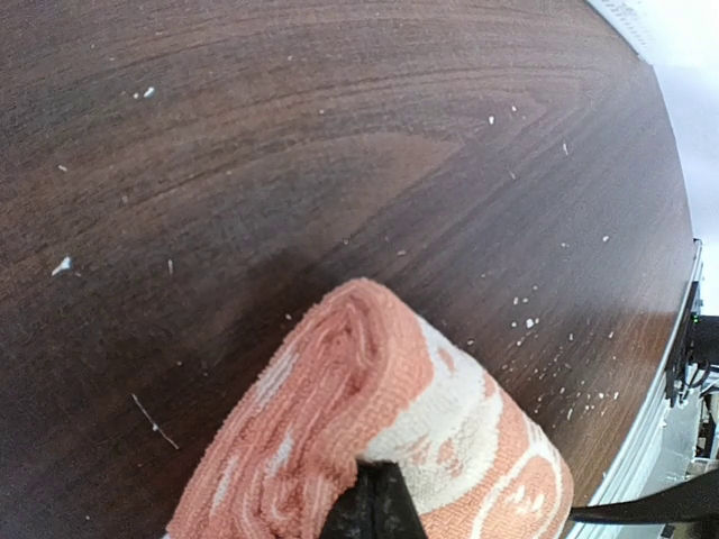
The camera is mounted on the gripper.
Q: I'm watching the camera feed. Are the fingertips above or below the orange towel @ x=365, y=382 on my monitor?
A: Below.
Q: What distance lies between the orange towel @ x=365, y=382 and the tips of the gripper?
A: 3.5 centimeters.
